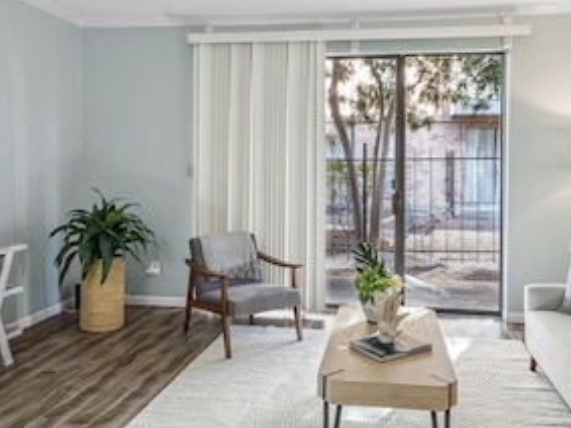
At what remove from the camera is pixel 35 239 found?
4539 mm

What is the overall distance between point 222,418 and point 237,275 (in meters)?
1.55

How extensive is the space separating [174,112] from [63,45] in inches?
43.3

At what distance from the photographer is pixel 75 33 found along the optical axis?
16.0 ft

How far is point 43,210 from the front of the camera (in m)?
4.60

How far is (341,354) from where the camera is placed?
8.20 feet

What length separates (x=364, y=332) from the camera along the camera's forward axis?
279 cm

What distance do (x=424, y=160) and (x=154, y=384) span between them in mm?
2797

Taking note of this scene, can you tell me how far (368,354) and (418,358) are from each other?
23 cm

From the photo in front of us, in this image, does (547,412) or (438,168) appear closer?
(547,412)

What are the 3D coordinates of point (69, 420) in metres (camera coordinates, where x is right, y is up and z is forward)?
(-1.10, -1.06, 2.96)

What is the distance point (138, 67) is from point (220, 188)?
1365 millimetres

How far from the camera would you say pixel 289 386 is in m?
3.28

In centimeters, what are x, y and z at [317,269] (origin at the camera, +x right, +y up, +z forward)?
(31, -47, 469)

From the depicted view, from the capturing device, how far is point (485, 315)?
453 centimetres

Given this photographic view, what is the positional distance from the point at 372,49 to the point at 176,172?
209cm

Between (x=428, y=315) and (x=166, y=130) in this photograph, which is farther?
(x=166, y=130)

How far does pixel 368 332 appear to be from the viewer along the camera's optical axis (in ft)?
9.16

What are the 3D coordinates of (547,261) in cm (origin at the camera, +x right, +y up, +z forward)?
(220, -38, 424)

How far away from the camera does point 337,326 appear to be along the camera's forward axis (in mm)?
2918

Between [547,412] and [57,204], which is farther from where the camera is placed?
[57,204]
